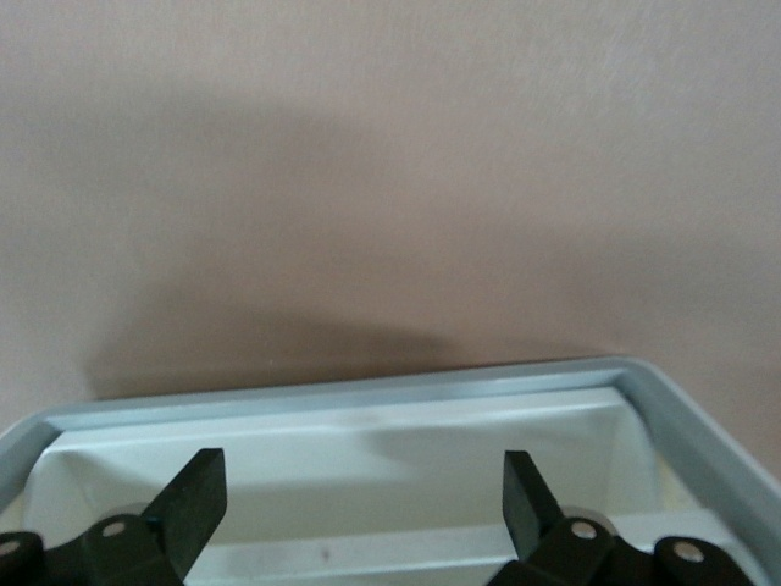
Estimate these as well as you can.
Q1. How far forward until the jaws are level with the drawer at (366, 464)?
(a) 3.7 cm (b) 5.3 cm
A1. (a) 3.7 cm

